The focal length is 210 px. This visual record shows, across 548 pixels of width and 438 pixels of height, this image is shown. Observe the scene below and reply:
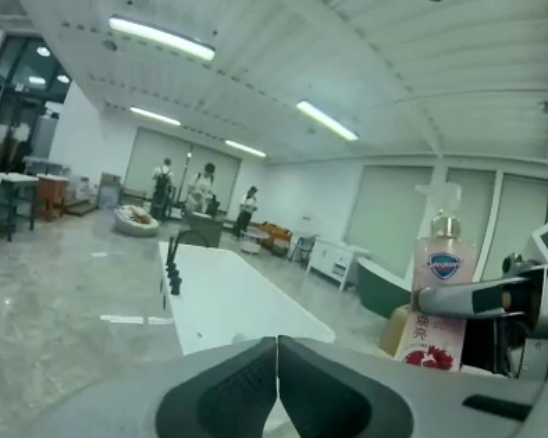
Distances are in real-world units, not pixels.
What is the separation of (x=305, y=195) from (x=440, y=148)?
10.828ft

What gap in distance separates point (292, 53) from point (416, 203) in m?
3.001

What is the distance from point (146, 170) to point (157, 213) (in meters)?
1.678

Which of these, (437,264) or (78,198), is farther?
(78,198)

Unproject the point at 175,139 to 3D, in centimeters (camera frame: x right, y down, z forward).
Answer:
(-303.0, -251.0, 602.8)

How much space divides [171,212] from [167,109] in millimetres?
2973

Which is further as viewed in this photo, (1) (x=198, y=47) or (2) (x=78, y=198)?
(2) (x=78, y=198)

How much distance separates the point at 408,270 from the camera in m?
3.054

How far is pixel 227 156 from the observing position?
22.070ft

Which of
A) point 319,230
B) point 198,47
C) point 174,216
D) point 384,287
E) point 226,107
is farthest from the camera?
point 174,216

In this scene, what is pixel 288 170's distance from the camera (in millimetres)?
6242

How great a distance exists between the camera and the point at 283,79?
8.815ft

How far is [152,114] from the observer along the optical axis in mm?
4412

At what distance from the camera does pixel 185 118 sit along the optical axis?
5.015 metres

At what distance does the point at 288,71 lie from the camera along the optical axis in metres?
2.463

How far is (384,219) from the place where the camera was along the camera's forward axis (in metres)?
3.714

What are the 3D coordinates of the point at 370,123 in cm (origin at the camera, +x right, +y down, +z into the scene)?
(155.1, -155.9, 310.2)

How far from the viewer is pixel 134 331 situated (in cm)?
121.6

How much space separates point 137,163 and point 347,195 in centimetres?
593.0

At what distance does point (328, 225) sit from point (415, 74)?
11.106ft

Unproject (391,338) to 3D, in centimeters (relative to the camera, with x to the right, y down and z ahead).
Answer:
(117.5, 116.9, 174.7)

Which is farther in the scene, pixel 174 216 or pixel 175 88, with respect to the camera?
pixel 174 216

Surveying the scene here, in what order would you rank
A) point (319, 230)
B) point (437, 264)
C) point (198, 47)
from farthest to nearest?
1. point (319, 230)
2. point (198, 47)
3. point (437, 264)
